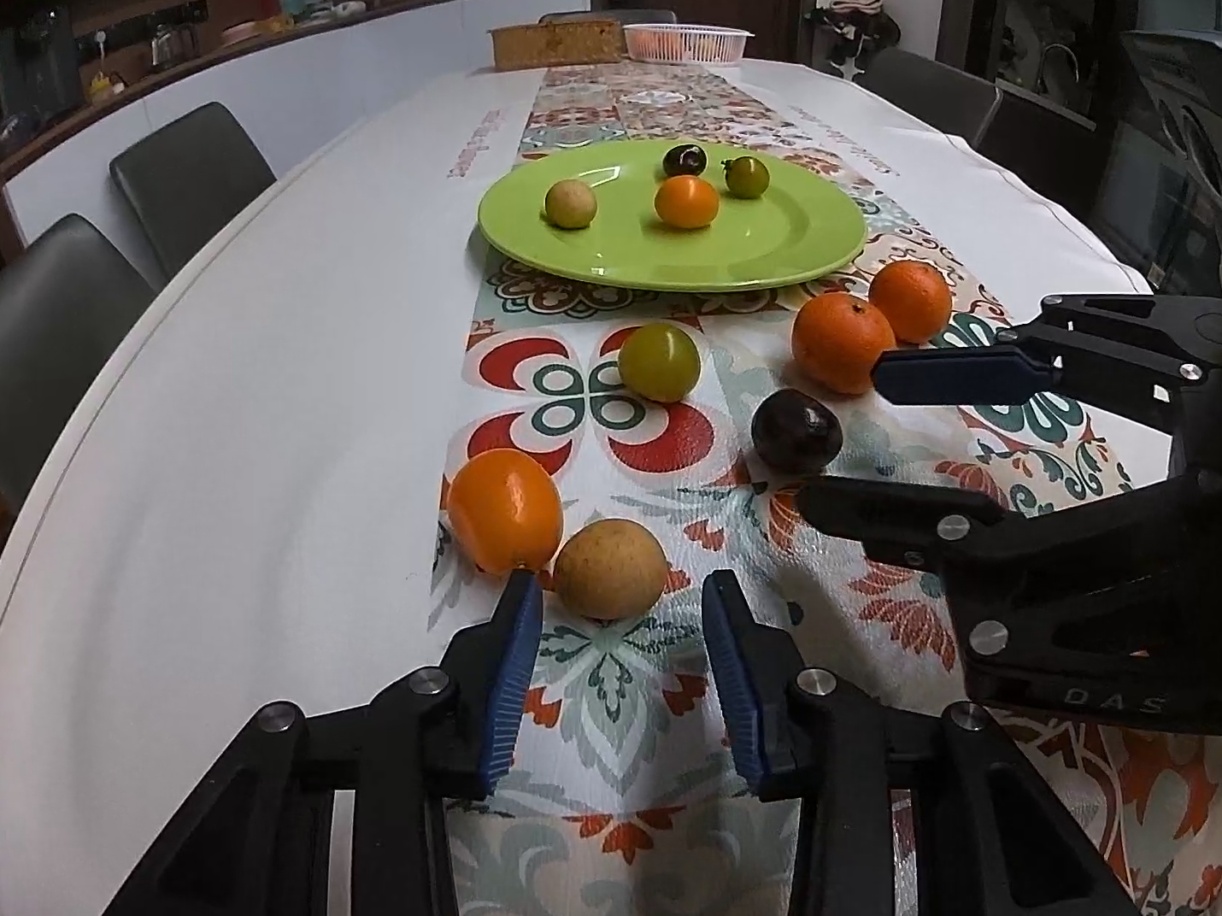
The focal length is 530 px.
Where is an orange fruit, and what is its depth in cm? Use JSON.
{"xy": [501, 500], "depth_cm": 13.2}
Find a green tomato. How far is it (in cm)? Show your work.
Pixel: (658, 361)
Opposite edges: (624, 343), (697, 380)
Size in pixels = √((697 − 624)² + (380 − 343)²) = 82 px
Physical size ≈ 2.8 cm
Depth = focal length × physical size ÷ size in pixels = 530 × 2.8 ÷ 82 = 18.1 cm
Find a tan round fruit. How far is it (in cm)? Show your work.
Pixel: (610, 569)
Opposite edges: (555, 569), (668, 569)
Size in pixels = 668 − 555 = 113 px
Physical size ≈ 2.8 cm
Depth = focal length × physical size ÷ size in pixels = 530 × 2.8 ÷ 113 = 13.1 cm
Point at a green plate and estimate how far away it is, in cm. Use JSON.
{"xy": [805, 230], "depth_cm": 26.5}
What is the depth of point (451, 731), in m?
0.067
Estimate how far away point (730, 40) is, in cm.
79.1
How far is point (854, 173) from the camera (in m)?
0.375
